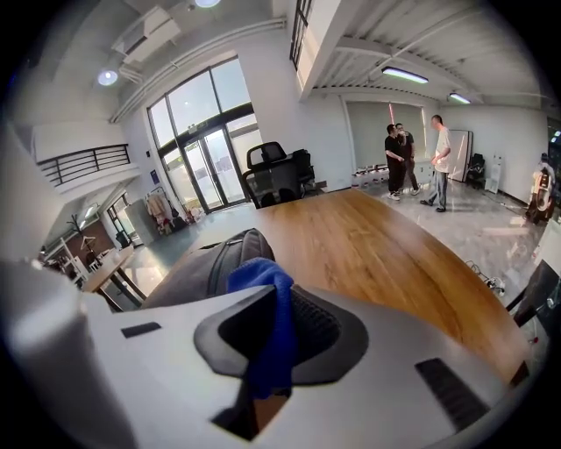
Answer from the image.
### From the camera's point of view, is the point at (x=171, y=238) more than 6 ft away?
yep

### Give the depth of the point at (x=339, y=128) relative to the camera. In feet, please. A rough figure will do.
About 10 ft.

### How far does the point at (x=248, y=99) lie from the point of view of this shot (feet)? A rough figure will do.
Depth: 9 ft.

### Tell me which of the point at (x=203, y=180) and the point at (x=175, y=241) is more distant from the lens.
The point at (x=203, y=180) is deeper.

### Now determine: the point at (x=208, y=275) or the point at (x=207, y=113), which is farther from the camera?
My answer is the point at (x=207, y=113).

